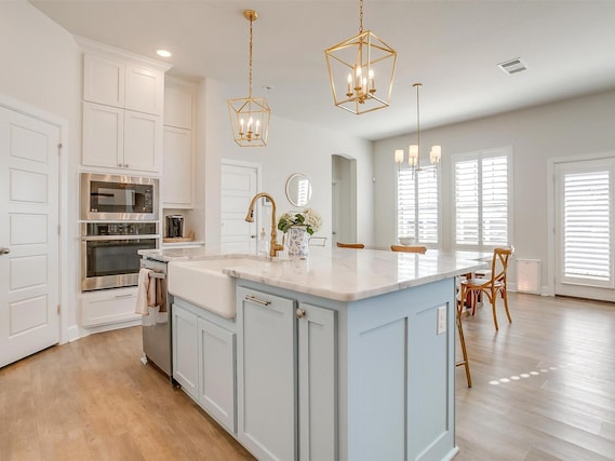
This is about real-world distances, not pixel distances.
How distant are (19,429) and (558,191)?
6533 mm

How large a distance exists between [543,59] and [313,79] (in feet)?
8.77

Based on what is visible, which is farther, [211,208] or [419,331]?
[211,208]

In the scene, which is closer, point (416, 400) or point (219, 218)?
point (416, 400)

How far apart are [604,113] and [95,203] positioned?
21.9 feet

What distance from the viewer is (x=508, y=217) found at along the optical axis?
5.61 metres

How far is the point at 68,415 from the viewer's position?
84.1 inches

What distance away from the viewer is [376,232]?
7.64 m

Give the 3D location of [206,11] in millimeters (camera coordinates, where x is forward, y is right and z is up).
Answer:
(3023, -877, 1923)

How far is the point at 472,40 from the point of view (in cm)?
340

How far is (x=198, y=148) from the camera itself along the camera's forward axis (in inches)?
181

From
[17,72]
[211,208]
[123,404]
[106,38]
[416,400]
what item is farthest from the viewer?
[211,208]

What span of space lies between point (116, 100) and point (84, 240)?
1540 millimetres

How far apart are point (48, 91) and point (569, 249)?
6.78 metres

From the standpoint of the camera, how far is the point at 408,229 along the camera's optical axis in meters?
7.04

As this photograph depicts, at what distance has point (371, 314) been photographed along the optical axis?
1236mm

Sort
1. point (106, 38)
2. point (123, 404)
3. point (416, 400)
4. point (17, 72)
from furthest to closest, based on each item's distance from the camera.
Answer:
point (106, 38) > point (17, 72) > point (123, 404) > point (416, 400)

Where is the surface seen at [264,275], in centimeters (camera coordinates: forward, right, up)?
(147, -18, -19)

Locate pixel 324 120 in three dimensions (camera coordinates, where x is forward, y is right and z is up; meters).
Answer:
(6.13, 0.32, 1.99)

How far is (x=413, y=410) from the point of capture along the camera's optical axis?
142 cm

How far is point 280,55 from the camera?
3.79 meters

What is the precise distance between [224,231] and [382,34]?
3.40 meters
